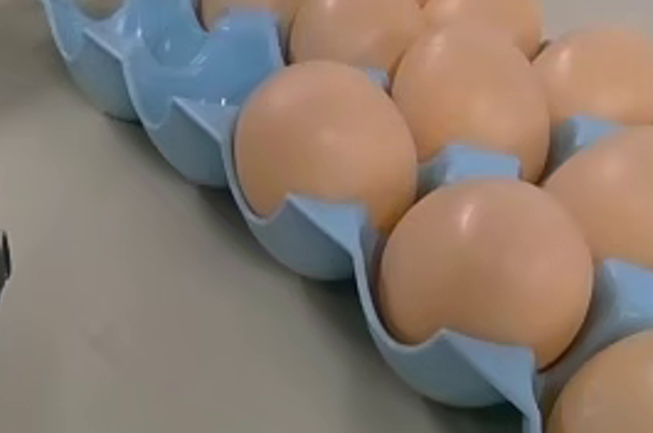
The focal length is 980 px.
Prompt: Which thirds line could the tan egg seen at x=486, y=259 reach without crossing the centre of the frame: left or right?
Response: Right.

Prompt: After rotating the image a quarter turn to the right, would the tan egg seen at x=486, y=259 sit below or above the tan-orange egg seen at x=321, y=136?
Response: Below.

